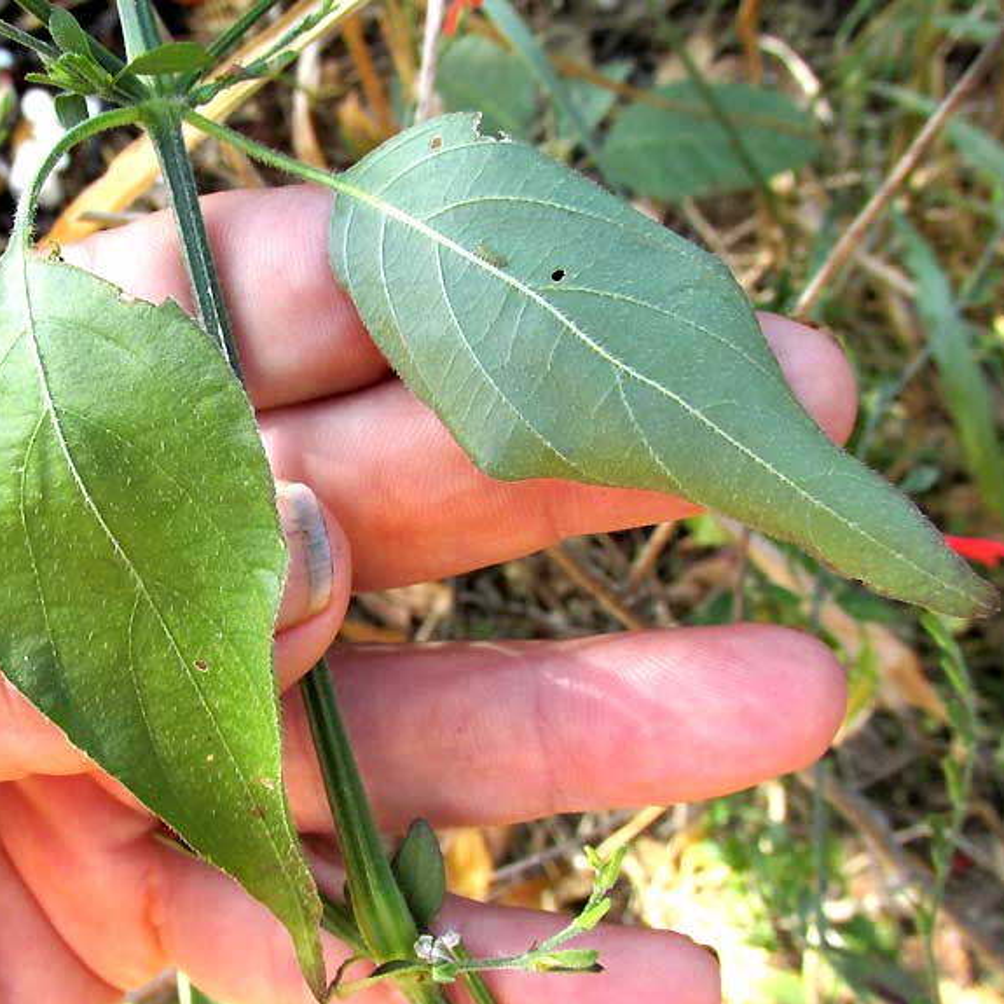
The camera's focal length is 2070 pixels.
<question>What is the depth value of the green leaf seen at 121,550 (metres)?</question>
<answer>Approximately 0.213 metres</answer>
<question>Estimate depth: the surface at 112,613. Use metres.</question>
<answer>Approximately 0.212 metres</answer>
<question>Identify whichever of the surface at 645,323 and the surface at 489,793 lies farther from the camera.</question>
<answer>The surface at 489,793</answer>
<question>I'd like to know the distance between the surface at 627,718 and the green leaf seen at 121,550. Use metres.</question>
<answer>Approximately 0.103 metres</answer>
